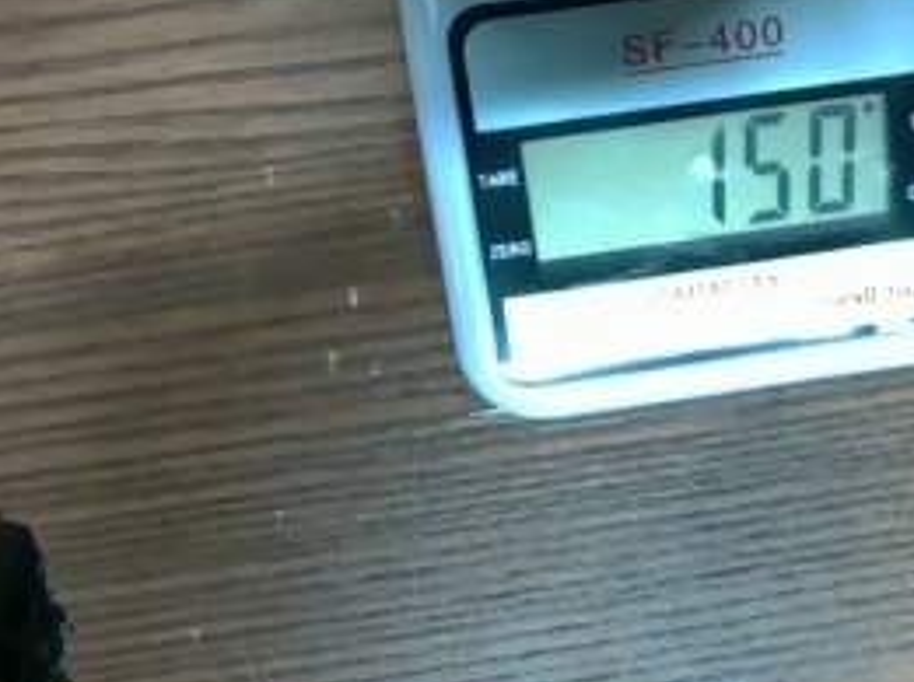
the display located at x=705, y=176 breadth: 1.8 centimeters
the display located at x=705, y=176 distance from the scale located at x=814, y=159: 1.6 centimeters
